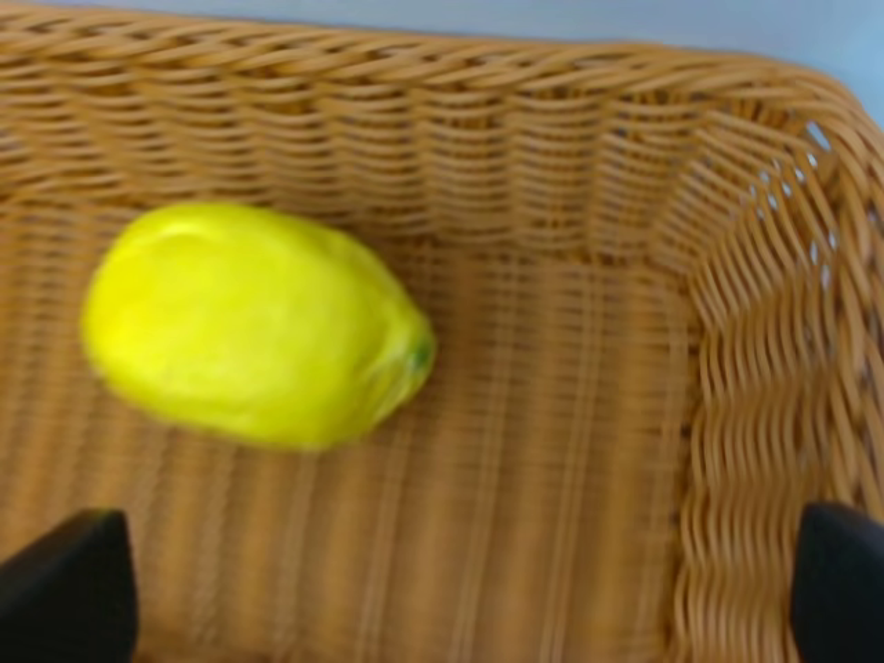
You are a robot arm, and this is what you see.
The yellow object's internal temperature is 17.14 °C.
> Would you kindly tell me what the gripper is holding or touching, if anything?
The gripper does not appear to be holding or touching anything.
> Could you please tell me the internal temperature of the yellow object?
17.14 °C
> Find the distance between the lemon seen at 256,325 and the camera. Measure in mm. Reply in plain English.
193 millimeters, roughly.
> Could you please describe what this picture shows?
A yellow lemon lies in a brown woven wicker basket, with two dark gripper fingers visible at the lower edges of the view.
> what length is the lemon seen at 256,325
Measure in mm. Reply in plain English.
I'd say 84 millimeters.
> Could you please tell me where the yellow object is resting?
It is resting in a woven wicker basket.
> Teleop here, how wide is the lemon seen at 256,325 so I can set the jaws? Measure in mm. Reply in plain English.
roughly 55 millimeters
